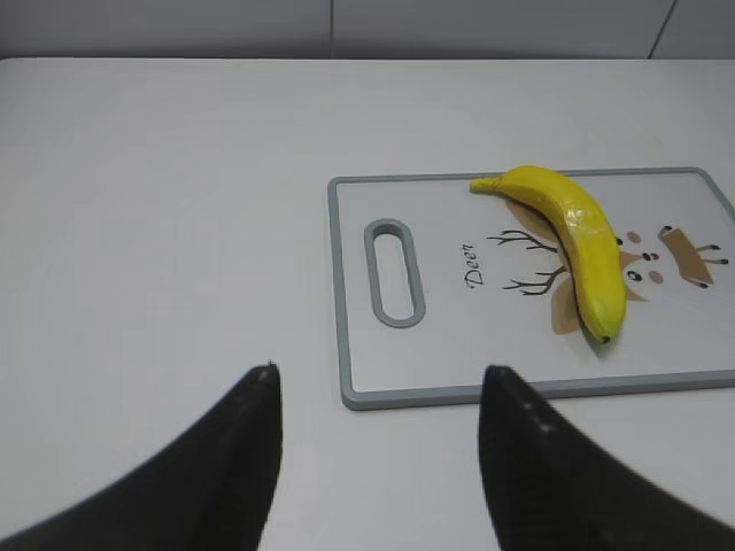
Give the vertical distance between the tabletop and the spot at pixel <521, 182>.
2.9 centimetres

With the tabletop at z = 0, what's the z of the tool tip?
23.9 centimetres

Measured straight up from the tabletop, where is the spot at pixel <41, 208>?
0.0 centimetres

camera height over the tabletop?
35.0 centimetres

